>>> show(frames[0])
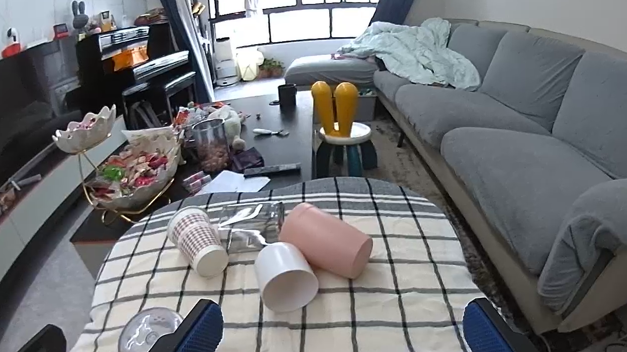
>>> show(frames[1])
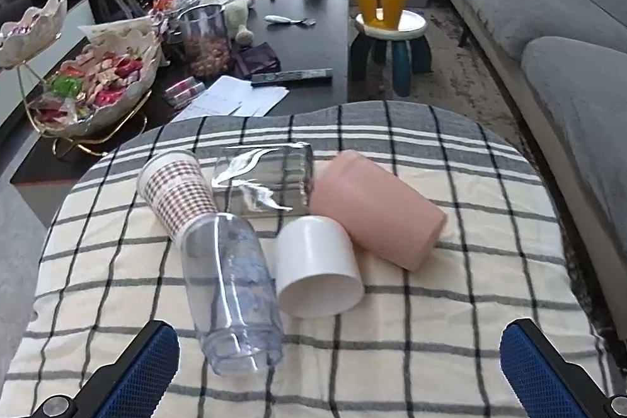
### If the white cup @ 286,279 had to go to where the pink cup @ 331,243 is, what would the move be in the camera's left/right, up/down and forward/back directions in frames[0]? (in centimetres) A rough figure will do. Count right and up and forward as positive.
[5, 4, 4]

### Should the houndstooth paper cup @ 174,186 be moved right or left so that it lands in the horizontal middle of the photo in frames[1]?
right

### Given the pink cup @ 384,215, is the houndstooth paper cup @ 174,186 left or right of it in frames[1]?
left

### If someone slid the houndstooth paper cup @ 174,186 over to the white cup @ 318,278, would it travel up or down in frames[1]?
down

